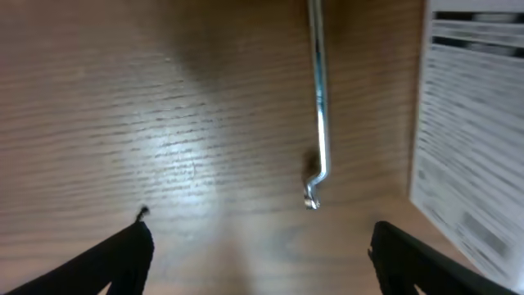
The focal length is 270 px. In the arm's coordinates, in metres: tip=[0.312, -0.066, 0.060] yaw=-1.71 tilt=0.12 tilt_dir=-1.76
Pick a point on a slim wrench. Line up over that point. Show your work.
Slim wrench: at (312, 200)
Spot straight below the gripper: (245, 153)
Offset right in the image ≈ 0.043 m
Offset up in the image ≈ -0.035 m
Image right, in the arm's axes = (cos(yaw), sin(yaw)) = (cos(-1.71), sin(-1.71)) = (-0.139, -0.990)
Image up, in the arm's axes = (-sin(yaw), cos(yaw)) = (0.990, -0.139)
Move = offset right * image right + offset up * image up = 0.043 * (-0.139, -0.990) + (-0.035) * (0.990, -0.139) = (-0.041, -0.038) m
Target = tip + move = (0.312, -0.066) + (-0.041, -0.038) = (0.271, -0.104) m
Distance to move = sqrt((-0.041)^2 + (-0.038)^2) = 0.056 m
Already lined up (within 0.02 m)? 0.056 >= 0.02, so no
